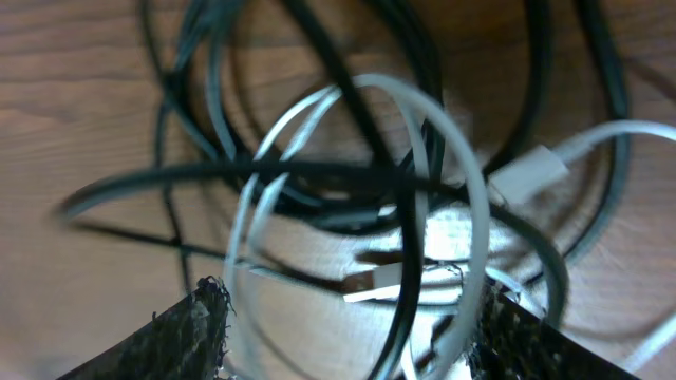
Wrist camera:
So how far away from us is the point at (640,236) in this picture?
0.110 m
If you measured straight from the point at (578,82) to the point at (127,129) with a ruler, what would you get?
0.192 m
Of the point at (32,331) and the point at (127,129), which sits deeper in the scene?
The point at (32,331)
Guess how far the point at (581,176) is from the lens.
0.110 m
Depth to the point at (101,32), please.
0.157 m
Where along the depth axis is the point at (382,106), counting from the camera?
0.124 m
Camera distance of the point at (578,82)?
0.102 m
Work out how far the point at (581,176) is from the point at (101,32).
0.206 m
